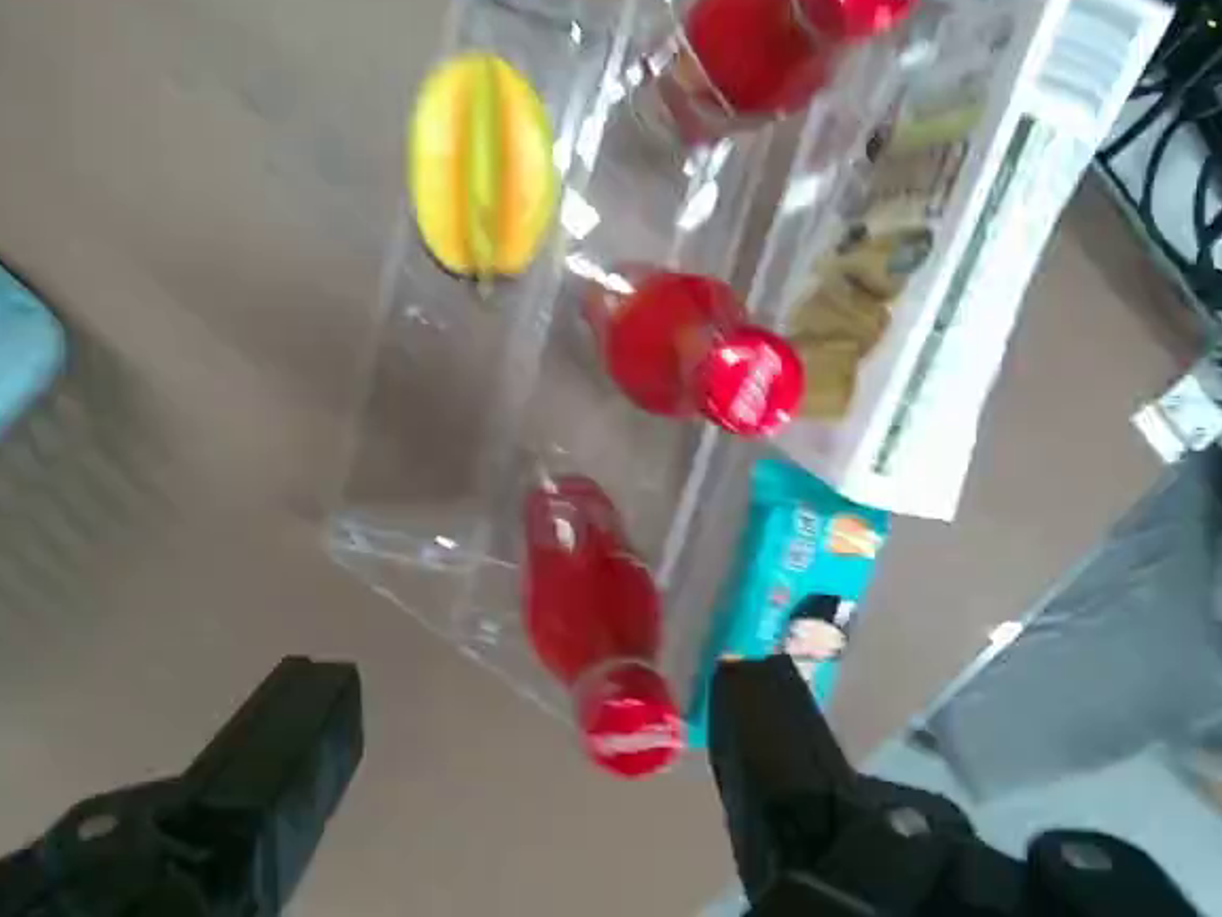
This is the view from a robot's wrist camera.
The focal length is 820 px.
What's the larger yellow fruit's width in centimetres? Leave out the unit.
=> 6.8
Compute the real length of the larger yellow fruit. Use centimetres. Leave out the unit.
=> 10.9
